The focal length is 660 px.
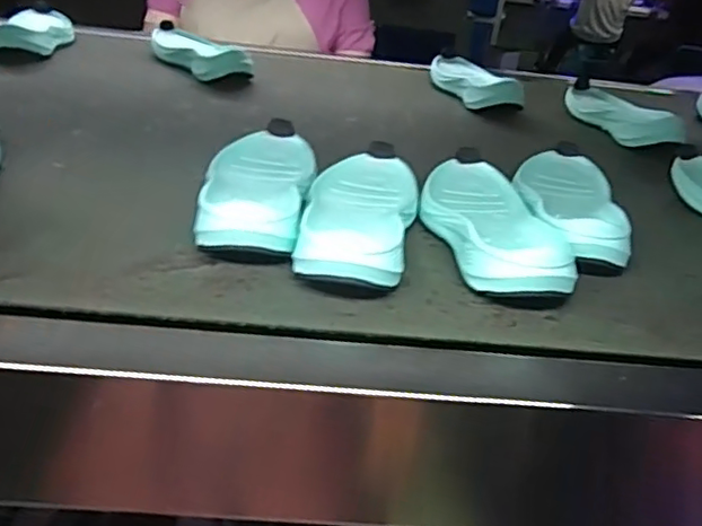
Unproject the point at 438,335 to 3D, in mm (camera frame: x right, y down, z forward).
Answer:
(51, 42, 386)

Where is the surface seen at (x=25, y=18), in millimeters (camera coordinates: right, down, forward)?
(-443, -332, 903)

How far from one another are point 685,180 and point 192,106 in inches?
20.00

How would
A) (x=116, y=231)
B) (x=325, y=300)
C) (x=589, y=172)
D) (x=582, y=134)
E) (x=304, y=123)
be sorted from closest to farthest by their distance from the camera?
(x=325, y=300)
(x=116, y=231)
(x=589, y=172)
(x=304, y=123)
(x=582, y=134)

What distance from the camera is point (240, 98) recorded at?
77.0 centimetres

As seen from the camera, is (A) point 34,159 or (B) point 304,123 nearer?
(A) point 34,159

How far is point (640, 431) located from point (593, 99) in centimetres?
42.7

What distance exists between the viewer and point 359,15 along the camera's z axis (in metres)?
1.38

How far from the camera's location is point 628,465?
0.76 meters

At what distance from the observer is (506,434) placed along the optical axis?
0.76 m

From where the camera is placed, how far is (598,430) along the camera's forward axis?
75.8 cm

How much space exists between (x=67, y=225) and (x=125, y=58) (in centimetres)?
47.7

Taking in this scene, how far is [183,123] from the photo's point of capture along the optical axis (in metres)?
0.67

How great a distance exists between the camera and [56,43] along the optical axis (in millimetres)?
863

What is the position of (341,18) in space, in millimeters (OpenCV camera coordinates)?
(-20, -500, 1360)

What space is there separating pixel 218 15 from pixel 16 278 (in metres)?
1.07

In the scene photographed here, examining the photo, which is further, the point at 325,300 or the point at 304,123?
the point at 304,123

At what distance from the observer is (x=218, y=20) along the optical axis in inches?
52.90

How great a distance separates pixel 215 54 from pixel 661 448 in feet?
2.30

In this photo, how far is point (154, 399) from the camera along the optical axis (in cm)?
73.7

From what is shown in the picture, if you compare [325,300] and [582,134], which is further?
[582,134]

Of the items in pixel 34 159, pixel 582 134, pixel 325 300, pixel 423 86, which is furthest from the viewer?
pixel 423 86

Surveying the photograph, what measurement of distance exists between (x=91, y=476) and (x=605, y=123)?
0.72 meters
